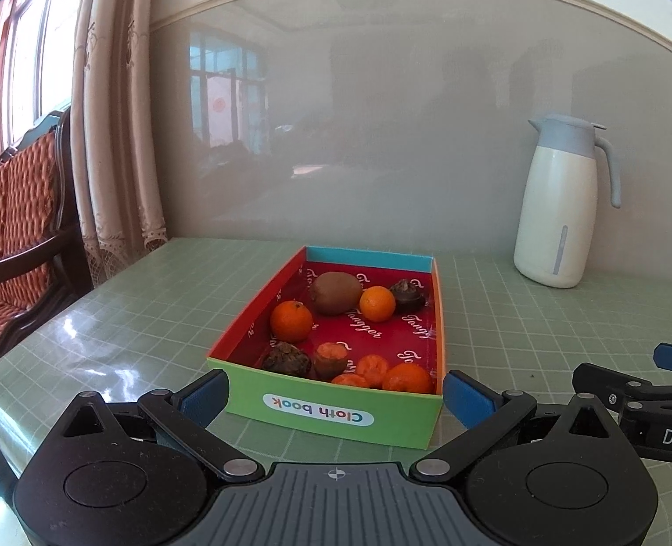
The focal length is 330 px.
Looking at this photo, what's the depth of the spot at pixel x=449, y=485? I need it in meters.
0.053 m.
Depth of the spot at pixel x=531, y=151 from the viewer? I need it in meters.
0.468 m.
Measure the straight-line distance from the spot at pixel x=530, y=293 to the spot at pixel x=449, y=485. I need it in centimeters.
44.5 cm.
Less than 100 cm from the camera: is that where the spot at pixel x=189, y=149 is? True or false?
True.
